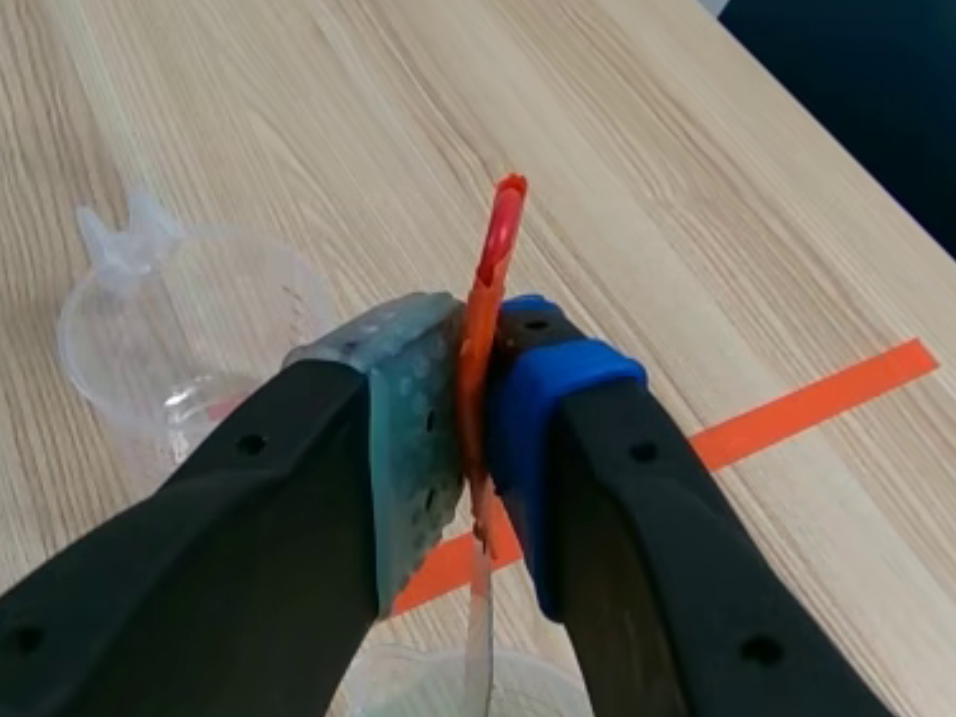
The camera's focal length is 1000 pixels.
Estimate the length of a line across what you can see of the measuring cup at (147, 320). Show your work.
Actual size ≈ 8.2 cm
Opposite edges: (76, 386), (245, 231)
Apparent size = sqrt((245 - 76)^2 + (386 - 231)^2) = 229 px
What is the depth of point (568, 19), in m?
0.646
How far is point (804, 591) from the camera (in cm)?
41.4
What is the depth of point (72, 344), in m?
0.343
